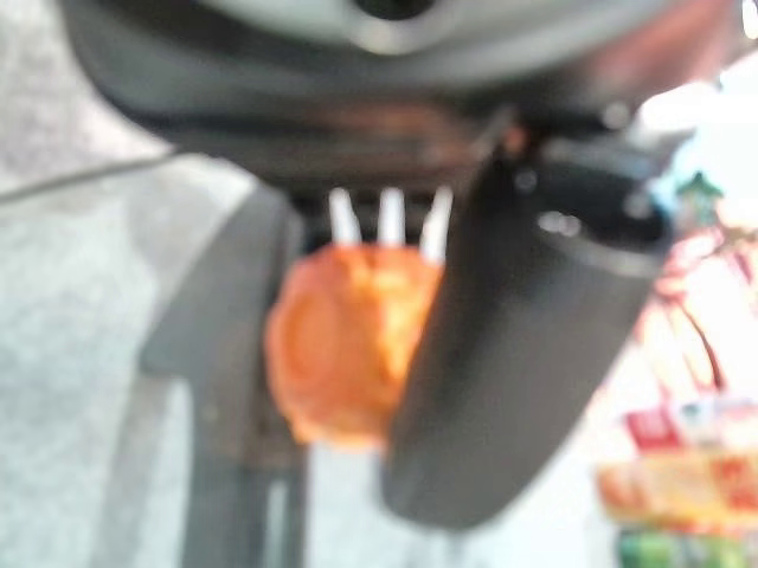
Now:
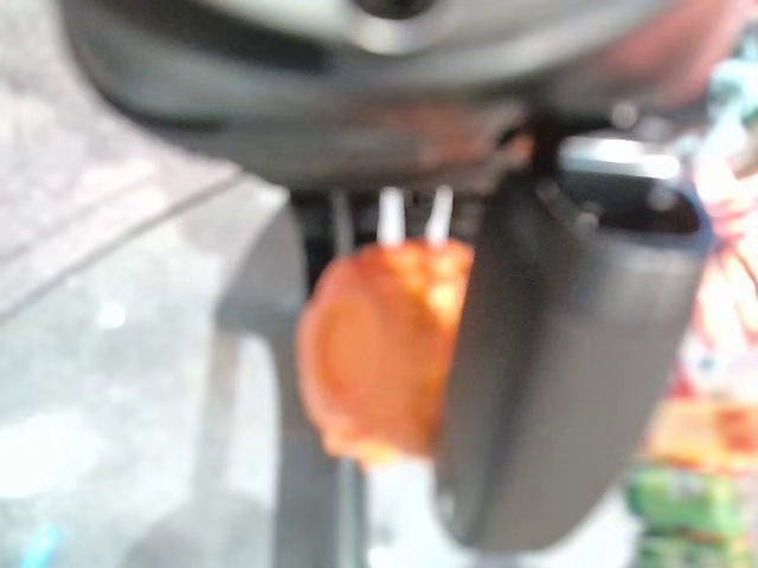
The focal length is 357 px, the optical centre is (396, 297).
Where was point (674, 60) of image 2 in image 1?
on the gripper
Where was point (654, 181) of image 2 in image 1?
moved
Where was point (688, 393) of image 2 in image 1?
[678, 443]
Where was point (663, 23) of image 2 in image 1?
on the gripper
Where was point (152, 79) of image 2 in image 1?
on the gripper
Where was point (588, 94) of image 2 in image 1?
on the gripper
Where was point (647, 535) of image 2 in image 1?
out of view
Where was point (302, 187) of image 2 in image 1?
on the gripper
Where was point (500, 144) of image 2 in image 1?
on the gripper
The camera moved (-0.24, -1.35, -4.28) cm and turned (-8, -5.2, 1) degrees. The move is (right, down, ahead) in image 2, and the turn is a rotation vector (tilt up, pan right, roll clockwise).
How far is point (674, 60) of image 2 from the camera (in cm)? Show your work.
In image 1: it moves with the camera, so can't triangulate
Estimated depth ≈ 3.8 cm
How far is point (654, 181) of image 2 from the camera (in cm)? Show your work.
In image 1: it moved, so can't triangulate
Estimated depth ≈ 4.3 cm
